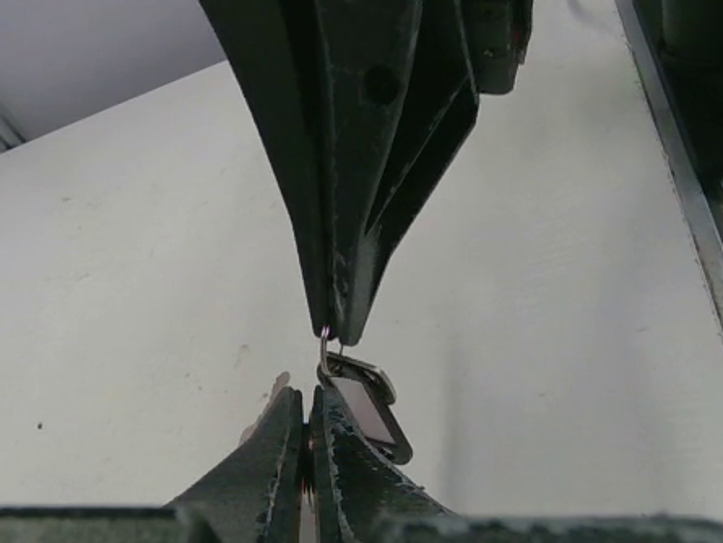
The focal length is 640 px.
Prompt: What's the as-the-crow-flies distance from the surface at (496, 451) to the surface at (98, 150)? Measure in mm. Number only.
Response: 551

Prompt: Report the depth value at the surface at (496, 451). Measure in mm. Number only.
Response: 266

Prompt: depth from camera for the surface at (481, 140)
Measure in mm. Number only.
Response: 412

